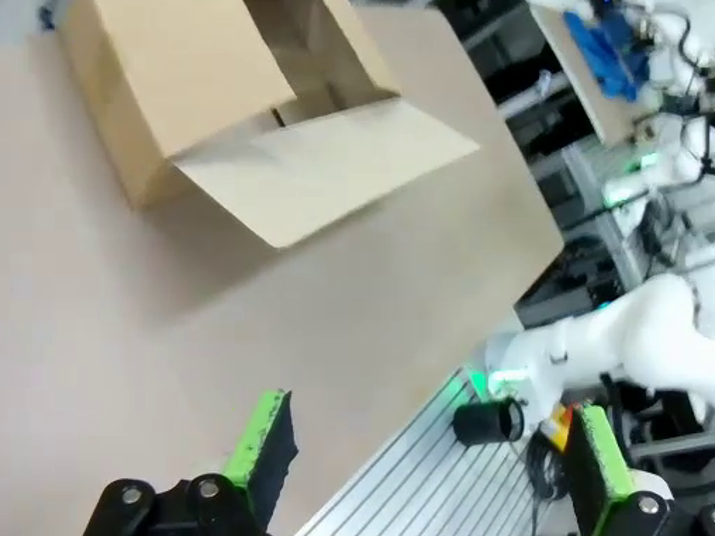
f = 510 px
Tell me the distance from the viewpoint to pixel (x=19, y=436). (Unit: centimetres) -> 34 centimetres
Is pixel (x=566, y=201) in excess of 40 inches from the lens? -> yep
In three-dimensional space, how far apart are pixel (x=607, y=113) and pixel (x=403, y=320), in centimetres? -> 145 centimetres
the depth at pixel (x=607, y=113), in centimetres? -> 165 centimetres
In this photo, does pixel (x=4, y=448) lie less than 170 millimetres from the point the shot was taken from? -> nope
